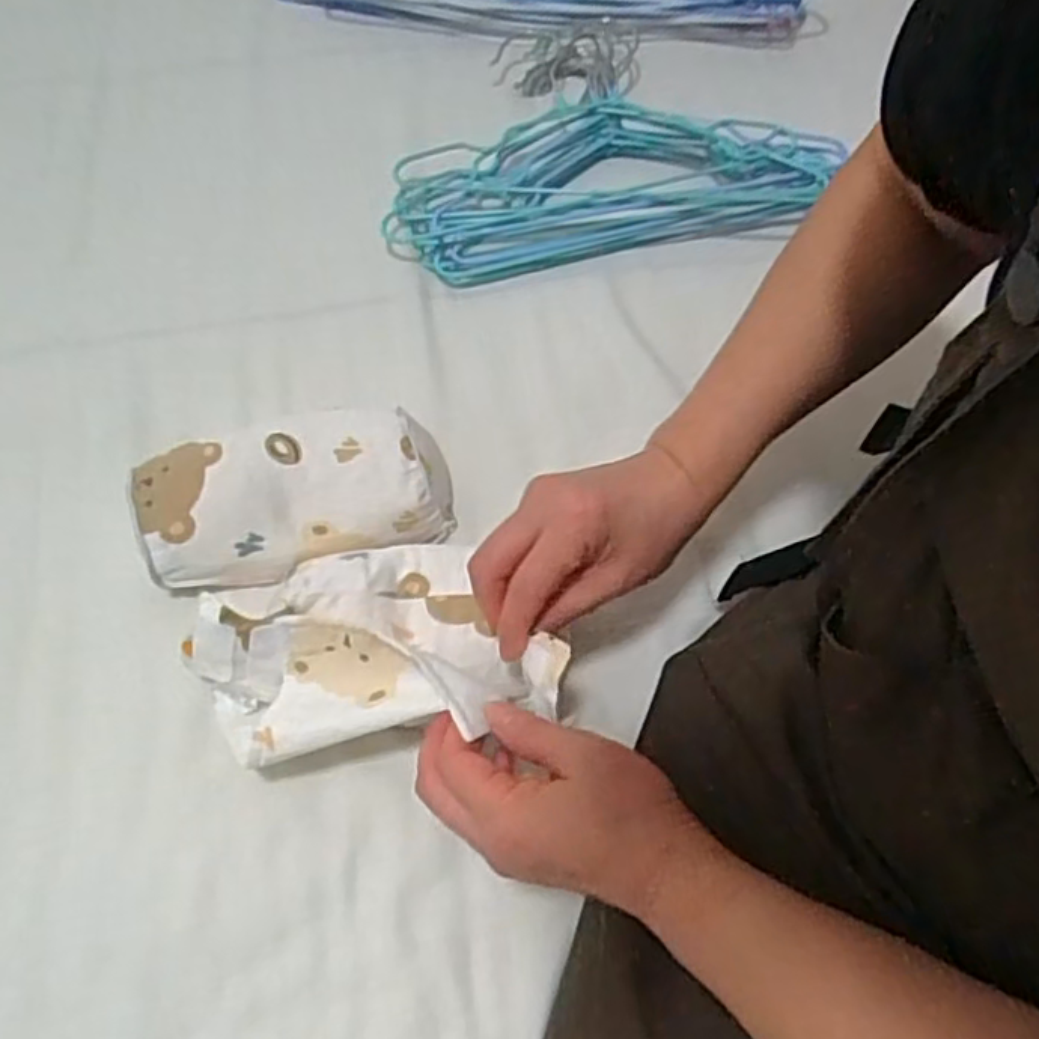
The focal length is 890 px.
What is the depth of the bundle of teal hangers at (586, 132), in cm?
64.8
